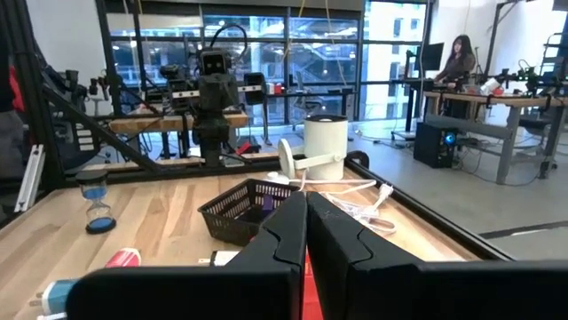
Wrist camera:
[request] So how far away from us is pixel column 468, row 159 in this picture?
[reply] Around 330.9 centimeters
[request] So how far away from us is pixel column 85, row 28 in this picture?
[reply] Around 313.8 centimeters
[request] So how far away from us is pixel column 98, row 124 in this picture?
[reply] Around 65.6 centimeters
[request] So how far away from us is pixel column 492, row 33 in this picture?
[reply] Around 361.9 centimeters
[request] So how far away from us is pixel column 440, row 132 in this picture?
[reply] Around 317.1 centimeters
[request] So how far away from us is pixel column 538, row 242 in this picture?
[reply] Around 189.6 centimeters
